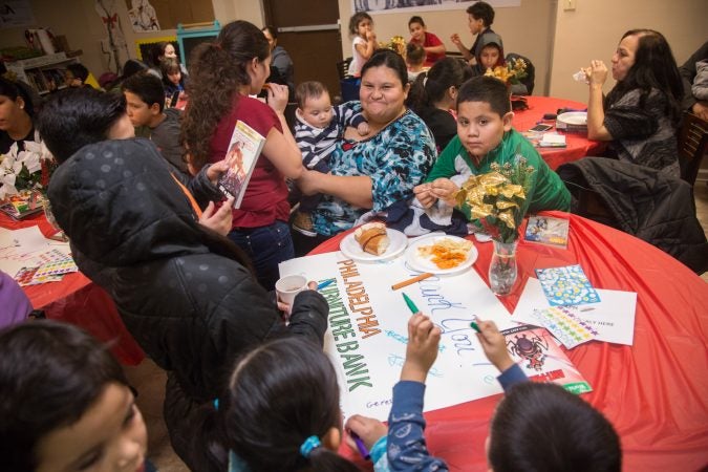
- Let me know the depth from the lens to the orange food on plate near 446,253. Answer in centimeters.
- 188.0 centimeters.
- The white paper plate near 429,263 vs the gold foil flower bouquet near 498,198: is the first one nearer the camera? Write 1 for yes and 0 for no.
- 0
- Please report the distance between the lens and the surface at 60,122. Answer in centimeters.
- 141.4 centimeters.
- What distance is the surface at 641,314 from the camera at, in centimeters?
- 156.6 centimeters.
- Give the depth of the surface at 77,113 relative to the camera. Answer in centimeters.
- 142.6 centimeters.
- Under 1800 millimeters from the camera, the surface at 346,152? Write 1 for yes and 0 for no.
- 0
